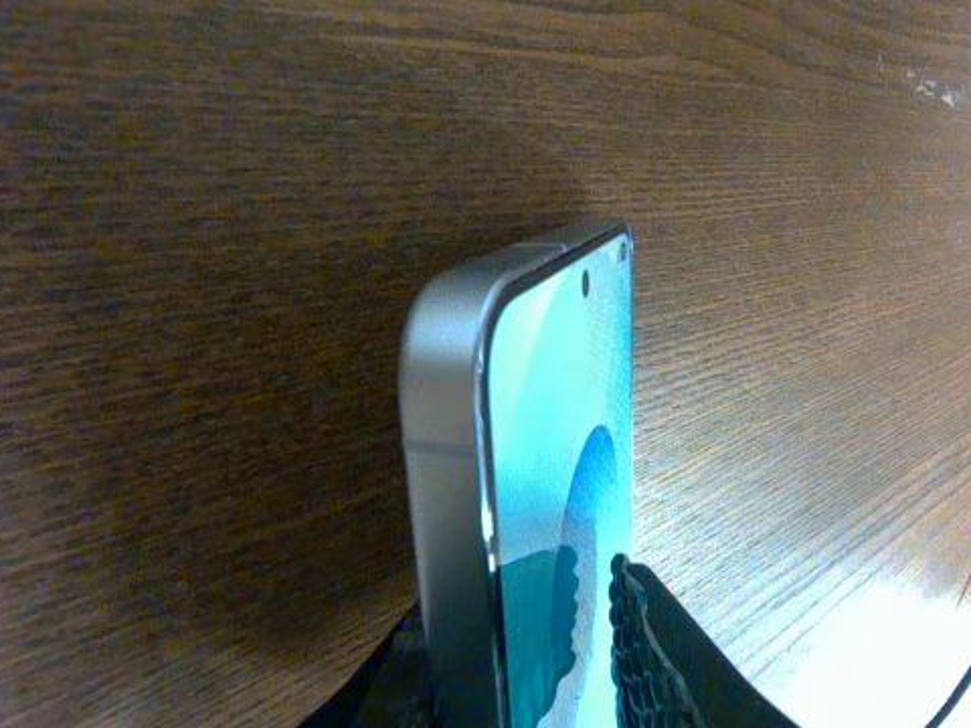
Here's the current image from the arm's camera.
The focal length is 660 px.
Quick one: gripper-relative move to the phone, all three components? left by 0.3 centimeters, up by 4.6 centimeters, back by 1.0 centimeters
